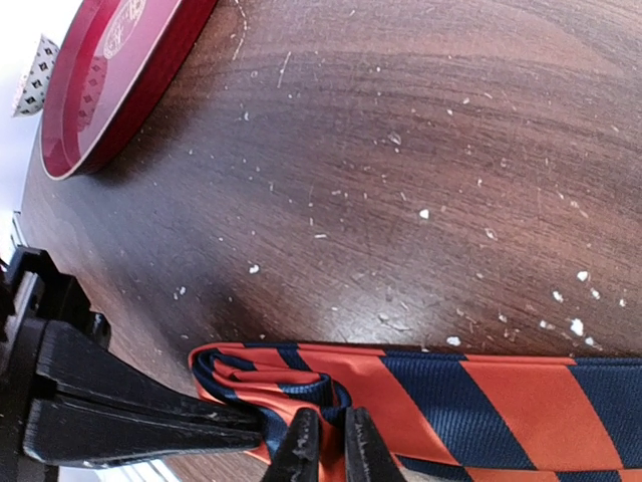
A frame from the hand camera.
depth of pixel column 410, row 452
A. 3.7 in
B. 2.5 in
A
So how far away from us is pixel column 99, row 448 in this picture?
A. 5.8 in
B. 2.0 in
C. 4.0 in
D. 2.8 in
D
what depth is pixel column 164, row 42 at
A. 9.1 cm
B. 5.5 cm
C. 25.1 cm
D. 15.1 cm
D
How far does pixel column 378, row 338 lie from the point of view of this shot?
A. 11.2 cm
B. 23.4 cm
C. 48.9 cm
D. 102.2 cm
A
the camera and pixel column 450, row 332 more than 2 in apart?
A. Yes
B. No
A
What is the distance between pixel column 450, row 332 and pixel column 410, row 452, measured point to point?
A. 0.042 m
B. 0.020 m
A
